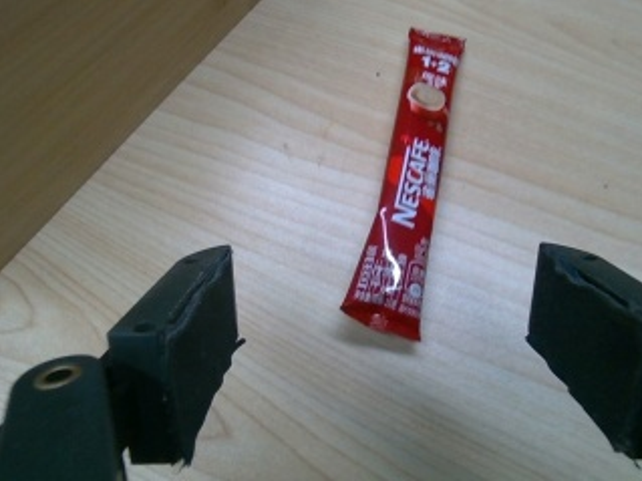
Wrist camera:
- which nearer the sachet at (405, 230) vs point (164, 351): point (164, 351)
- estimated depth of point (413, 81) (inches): 7.2
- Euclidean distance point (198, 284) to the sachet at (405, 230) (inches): 3.4
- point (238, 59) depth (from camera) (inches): 8.2
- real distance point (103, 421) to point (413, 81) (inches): 6.7
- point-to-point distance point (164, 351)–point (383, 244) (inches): 3.7
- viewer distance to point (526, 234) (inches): 6.2
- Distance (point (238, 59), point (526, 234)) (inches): 6.0
